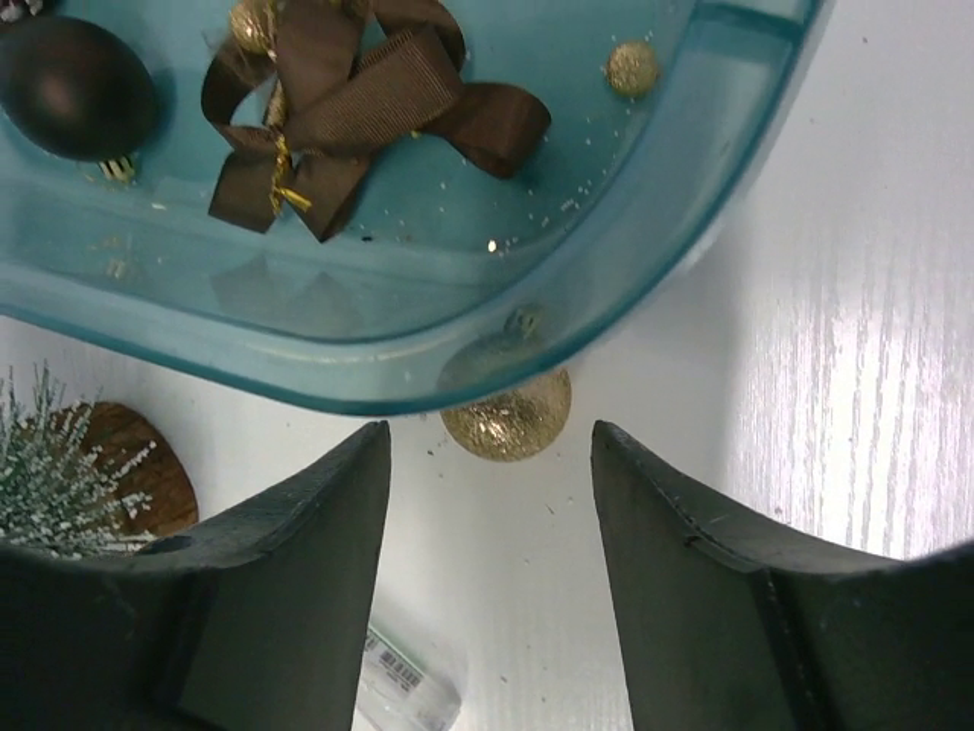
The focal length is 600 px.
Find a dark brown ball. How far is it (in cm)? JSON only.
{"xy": [76, 90], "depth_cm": 19.3}
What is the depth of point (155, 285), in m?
0.24
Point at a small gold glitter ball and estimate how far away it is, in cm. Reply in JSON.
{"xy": [630, 67], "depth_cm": 15.9}
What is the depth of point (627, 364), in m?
0.17
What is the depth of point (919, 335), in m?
0.15
